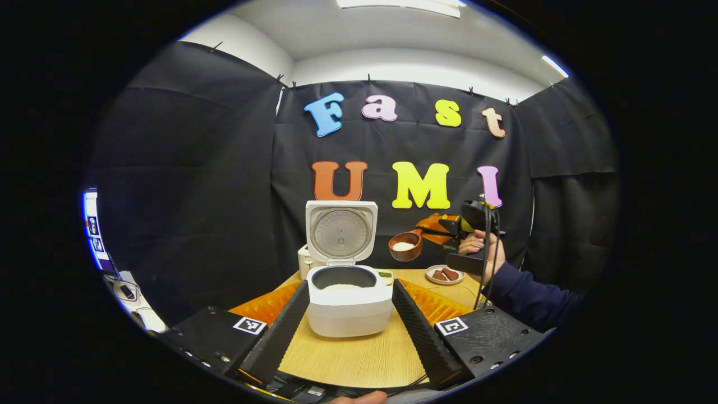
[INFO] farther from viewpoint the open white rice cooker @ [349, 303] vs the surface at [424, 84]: the surface at [424, 84]
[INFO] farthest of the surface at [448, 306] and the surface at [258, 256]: the surface at [258, 256]
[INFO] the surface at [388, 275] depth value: 28.5 inches
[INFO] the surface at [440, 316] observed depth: 3.1 inches
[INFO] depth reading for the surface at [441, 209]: 35.3 inches
